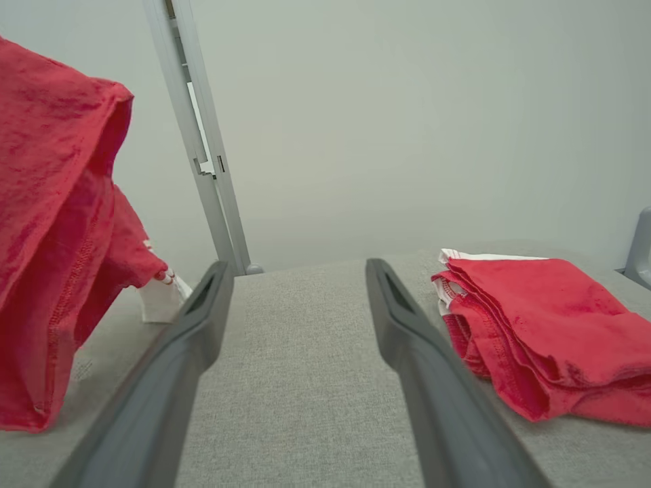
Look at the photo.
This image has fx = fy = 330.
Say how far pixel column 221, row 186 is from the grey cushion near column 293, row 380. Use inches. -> approx 21 inches
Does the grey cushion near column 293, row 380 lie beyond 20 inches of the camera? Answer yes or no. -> no
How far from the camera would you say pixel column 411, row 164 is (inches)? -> Maybe 29 inches.
